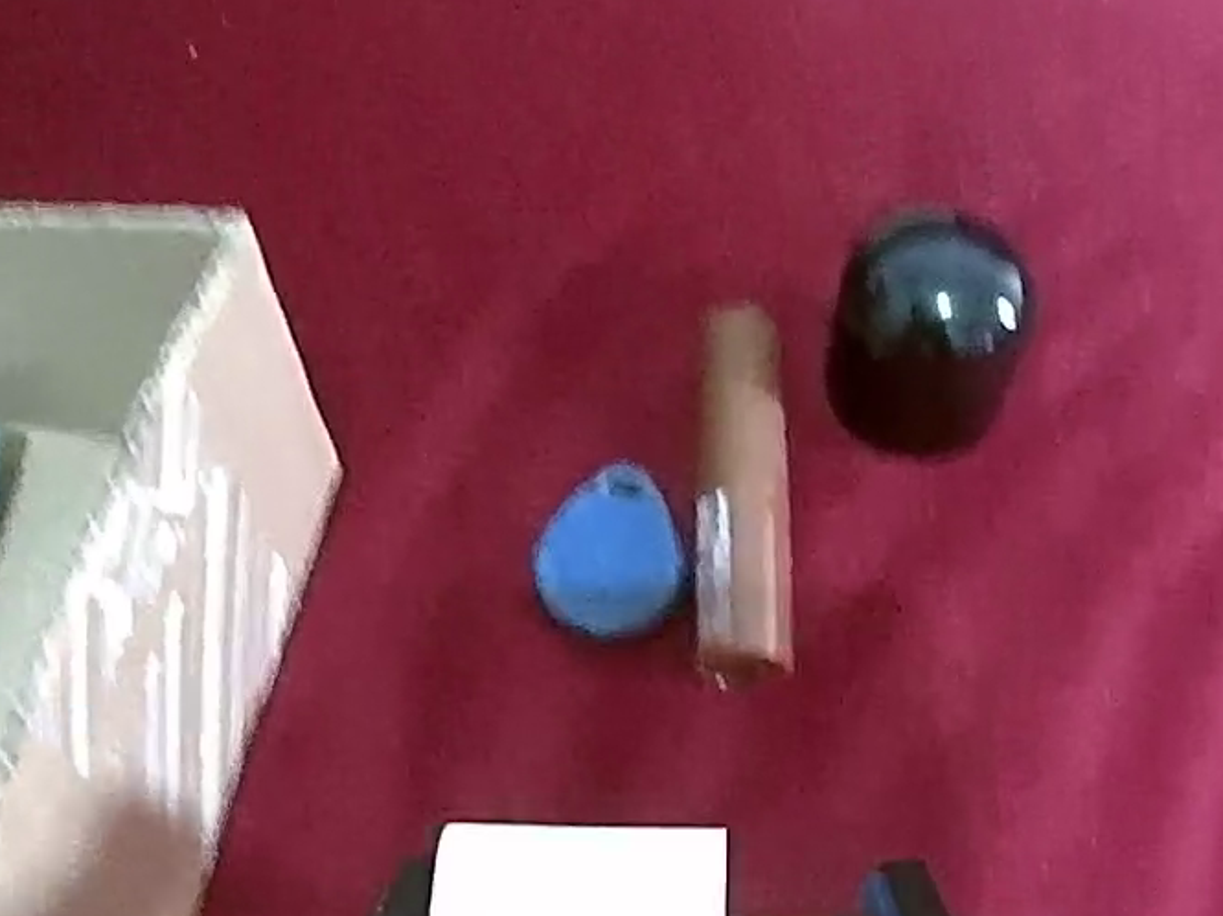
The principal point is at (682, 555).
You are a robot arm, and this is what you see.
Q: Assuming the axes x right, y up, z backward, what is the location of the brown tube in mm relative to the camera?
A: [15, 18, -203]
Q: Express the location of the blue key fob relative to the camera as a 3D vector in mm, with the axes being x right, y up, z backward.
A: [-9, 4, -209]
